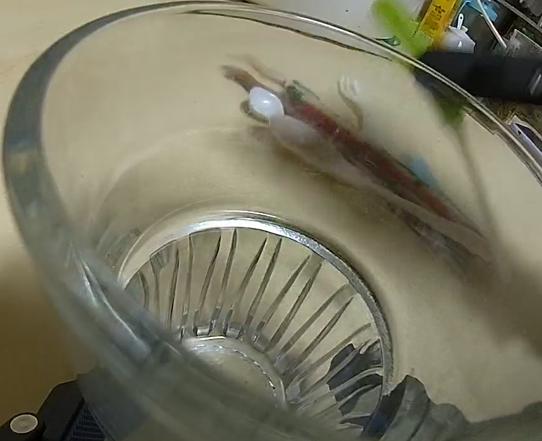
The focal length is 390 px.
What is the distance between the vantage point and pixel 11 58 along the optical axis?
224 millimetres

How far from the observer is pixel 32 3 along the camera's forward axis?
1.005ft

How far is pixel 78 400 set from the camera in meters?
0.075

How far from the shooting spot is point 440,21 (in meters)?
0.574

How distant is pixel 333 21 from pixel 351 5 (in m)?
0.028

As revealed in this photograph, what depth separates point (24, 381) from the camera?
0.328 feet

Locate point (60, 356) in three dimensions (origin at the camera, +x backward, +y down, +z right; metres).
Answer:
(-0.111, 0.045, -0.070)

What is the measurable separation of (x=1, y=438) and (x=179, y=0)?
460mm

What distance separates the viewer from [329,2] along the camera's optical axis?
0.374m

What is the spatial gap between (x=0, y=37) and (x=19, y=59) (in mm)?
60

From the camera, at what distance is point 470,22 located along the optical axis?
25.75 inches

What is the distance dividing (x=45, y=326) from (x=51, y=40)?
256mm

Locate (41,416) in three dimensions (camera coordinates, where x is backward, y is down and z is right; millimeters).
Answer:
(-68, 44, -51)

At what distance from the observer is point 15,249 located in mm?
131

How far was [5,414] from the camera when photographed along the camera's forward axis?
3.54 inches

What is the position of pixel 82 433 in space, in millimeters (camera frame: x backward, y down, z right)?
(-70, 48, -42)
